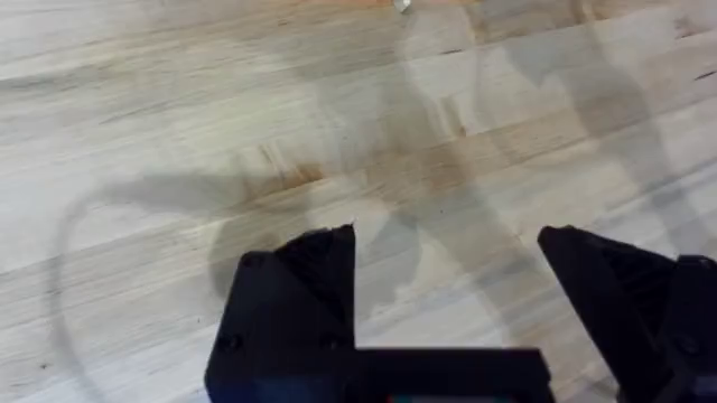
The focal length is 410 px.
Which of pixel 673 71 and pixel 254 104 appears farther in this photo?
pixel 673 71

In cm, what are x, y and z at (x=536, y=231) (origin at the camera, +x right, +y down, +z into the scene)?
(20.3, 2.9, 45.9)

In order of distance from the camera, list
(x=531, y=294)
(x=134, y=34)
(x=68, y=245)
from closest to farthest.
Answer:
(x=68, y=245), (x=134, y=34), (x=531, y=294)

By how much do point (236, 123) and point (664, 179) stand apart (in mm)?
535

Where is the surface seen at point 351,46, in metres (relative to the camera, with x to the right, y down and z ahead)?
(-0.004, -0.154, 0.394)

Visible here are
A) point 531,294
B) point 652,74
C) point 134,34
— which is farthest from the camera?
point 652,74

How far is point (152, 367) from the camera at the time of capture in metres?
0.33

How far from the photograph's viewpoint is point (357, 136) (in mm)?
393

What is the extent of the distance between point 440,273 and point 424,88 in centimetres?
19.0

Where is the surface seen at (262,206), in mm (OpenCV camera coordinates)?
(-82, 1, 362)

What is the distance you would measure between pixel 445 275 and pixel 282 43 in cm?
27.6

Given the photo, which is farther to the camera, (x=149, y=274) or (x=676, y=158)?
(x=676, y=158)

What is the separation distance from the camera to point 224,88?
355mm

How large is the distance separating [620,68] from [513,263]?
0.950 ft

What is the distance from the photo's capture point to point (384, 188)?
400 mm

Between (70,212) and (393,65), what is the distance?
31.1cm

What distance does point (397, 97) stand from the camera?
408 mm

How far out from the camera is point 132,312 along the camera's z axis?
325 mm

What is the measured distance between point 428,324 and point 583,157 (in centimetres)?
27.5

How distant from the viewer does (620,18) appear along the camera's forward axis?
51.3 centimetres

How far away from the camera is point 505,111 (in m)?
0.45

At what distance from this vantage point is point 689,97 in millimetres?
550

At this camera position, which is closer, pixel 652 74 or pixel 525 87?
pixel 525 87
